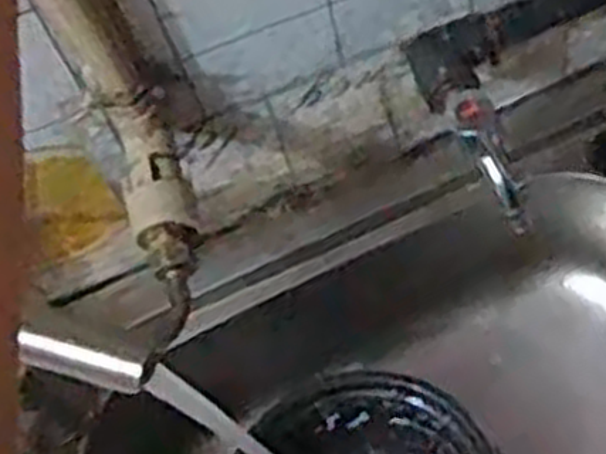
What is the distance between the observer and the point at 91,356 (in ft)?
1.692

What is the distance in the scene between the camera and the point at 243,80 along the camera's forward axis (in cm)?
66.0

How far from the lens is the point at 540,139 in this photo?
2.615 ft

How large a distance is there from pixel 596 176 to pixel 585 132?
3.8 centimetres

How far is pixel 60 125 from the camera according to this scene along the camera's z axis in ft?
2.093

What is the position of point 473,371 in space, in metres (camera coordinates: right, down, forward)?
(0.149, 0.127, 0.922)

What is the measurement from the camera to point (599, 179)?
76.8 cm

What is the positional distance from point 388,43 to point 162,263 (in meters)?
0.203

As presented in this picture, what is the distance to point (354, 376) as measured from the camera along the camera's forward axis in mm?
860

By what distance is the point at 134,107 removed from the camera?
1.980ft

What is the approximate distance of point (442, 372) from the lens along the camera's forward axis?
3.066 ft

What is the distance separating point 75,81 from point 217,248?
0.738ft

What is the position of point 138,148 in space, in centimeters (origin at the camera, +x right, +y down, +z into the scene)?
(-9.0, -4.5, 62.7)

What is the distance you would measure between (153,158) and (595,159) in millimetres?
340

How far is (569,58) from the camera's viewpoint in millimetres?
779

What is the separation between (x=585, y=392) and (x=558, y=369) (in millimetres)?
29

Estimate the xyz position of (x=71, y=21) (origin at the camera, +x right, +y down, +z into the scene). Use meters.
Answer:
(-0.110, -0.101, 0.550)

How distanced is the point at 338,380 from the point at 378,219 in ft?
0.456
